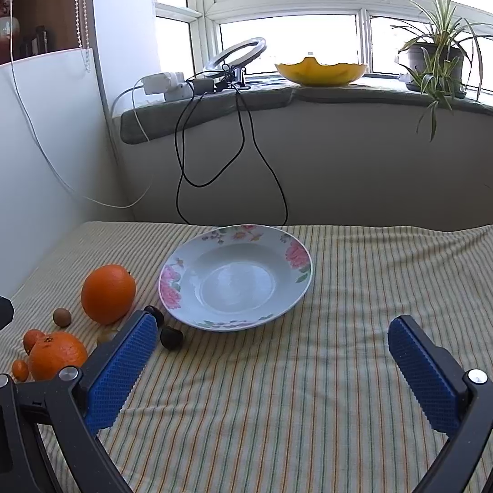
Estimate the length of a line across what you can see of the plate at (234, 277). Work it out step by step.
Real size ~ 17.2 cm
Edge pixels: (158, 290), (312, 265)
Size in pixels = sqrt((312 - 158)**2 + (290 - 265)**2) = 156 px
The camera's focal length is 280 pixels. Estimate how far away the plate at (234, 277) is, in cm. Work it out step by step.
Depth = focal length * real size / size in pixels = 280 * 17.2 / 156 = 30.9 cm
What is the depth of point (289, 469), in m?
0.152
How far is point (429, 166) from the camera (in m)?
0.500
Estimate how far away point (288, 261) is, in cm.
32.7
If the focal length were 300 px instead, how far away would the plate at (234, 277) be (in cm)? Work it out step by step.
Depth = focal length * real size / size in pixels = 300 * 17.2 / 156 = 33.1 cm
